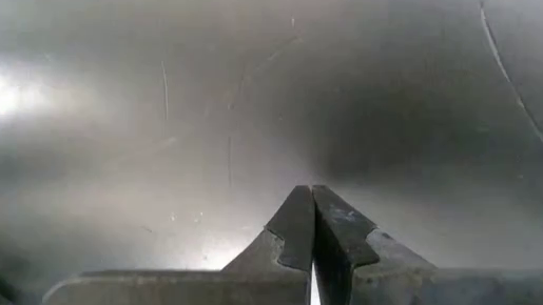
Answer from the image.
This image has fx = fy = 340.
please estimate depth for the spot at column 79, row 221 -> ~18.2 cm.
How far is the spot at column 142, row 110 from me, looking through this camera? -> ~13.9 cm.
How far is the spot at column 294, row 198 located from the spot at column 360, row 66? -> ~4.4 cm.
How far away from the viewer does the spot at column 294, row 198 sit? -> ~9.3 cm.
What's nearer the camera in this picture, the spot at column 295, row 235 or the spot at column 360, row 66? -> The spot at column 295, row 235.
I want to know how far the spot at column 540, row 95 is from the camera. -> ~8.6 cm.
what depth is the spot at column 359, row 120 at -> ~10.7 cm.
